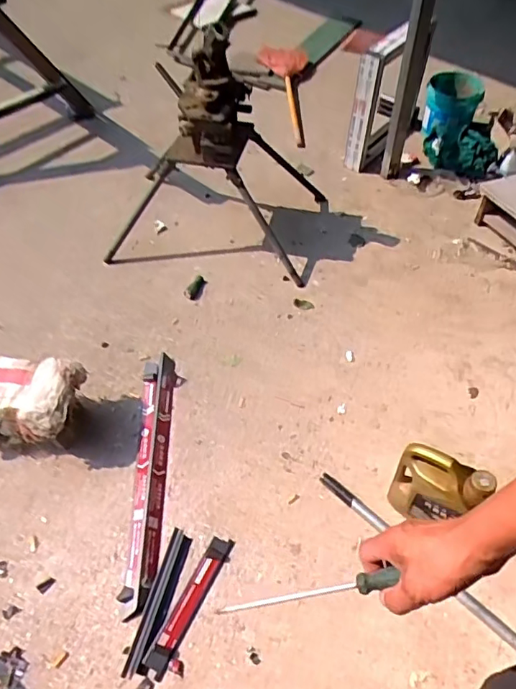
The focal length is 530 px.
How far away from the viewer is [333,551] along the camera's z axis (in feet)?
4.093

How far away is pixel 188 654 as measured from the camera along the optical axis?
43.92 inches

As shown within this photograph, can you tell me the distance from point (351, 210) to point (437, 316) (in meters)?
0.570

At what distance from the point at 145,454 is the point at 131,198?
99.5cm

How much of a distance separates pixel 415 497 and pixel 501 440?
33.9 centimetres

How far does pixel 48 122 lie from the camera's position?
2188 mm

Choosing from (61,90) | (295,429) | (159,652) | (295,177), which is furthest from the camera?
(61,90)

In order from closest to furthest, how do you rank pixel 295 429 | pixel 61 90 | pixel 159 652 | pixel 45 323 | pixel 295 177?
pixel 159 652
pixel 295 429
pixel 45 323
pixel 295 177
pixel 61 90

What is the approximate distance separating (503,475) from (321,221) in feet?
3.531

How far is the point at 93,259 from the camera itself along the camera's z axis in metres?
1.755

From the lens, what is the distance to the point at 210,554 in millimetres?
1233

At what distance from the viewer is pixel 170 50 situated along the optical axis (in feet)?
8.180

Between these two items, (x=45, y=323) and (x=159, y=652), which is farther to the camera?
(x=45, y=323)

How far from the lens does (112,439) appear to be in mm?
1415

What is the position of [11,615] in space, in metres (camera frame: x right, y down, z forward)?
(-0.537, 0.589, 1.158)

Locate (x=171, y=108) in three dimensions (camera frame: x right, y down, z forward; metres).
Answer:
(-0.362, -0.984, 2.225)

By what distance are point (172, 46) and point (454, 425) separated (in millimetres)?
2171

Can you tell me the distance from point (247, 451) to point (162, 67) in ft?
6.114

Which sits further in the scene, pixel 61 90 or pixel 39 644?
pixel 61 90

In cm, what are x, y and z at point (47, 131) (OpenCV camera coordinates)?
(-86.1, -87.2, 217.9)

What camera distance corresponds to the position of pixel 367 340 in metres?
1.625

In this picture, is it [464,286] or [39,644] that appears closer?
[39,644]

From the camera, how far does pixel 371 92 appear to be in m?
1.842
